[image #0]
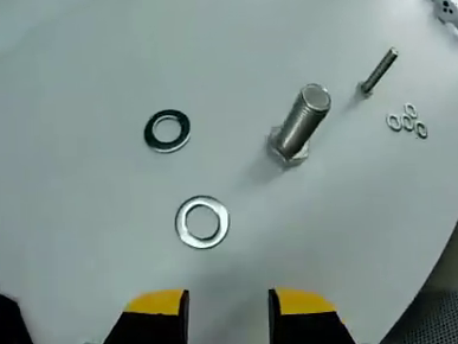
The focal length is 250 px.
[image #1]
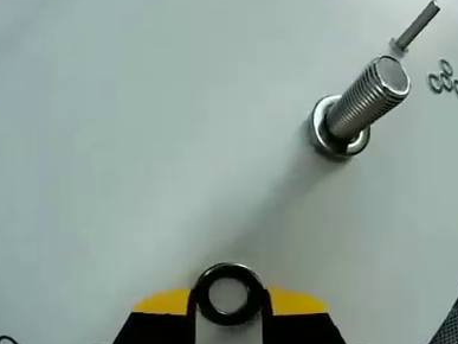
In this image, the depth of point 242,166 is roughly 13.4 centimetres.
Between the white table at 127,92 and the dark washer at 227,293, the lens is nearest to the dark washer.
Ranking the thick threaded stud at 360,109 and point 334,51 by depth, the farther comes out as point 334,51.
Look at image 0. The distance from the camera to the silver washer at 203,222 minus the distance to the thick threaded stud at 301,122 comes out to 3.0 centimetres.
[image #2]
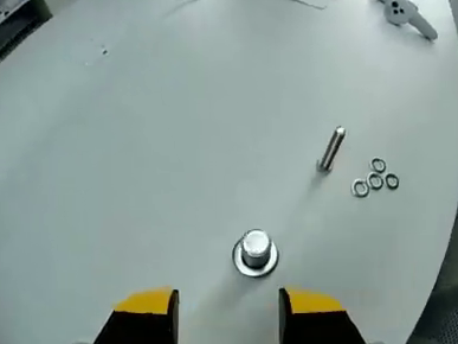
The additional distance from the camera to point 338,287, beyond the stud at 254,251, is 4.0 centimetres.
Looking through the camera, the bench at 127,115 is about 29.7 centimetres away.
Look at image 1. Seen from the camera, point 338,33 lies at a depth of 15.3 centimetres.
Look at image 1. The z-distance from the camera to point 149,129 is 13.8 centimetres.
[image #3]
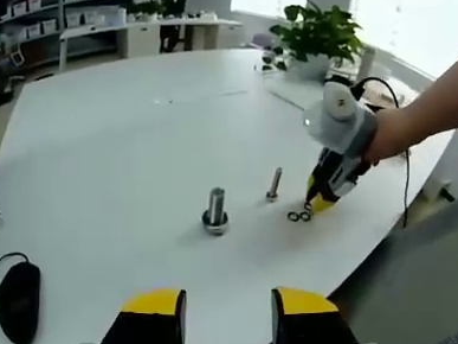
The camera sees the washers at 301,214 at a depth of 38.0 centimetres.
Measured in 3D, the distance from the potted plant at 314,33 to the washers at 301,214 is 84.7 centimetres.
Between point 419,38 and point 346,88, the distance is 293.4 centimetres.
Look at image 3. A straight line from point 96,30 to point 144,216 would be 301.0 centimetres long.
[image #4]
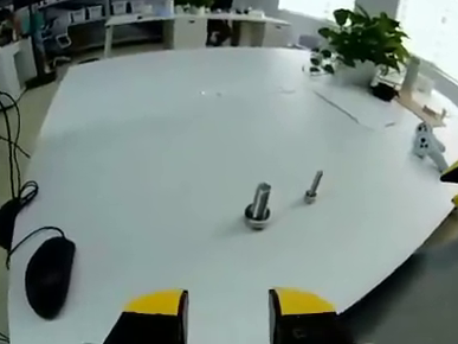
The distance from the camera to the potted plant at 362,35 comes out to 82.6 centimetres.
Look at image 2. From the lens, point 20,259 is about 21.6 centimetres away.
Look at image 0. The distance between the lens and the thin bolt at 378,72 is 17.8 centimetres.
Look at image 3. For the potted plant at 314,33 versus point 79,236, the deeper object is the potted plant at 314,33.
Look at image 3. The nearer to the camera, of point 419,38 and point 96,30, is point 419,38.
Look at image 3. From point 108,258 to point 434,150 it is 101.1 centimetres.
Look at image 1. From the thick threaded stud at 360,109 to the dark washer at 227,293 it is 10.9 centimetres.
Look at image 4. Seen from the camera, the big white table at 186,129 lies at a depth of 52.1 centimetres.
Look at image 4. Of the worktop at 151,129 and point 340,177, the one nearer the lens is point 340,177.
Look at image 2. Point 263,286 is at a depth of 19.2 centimetres.
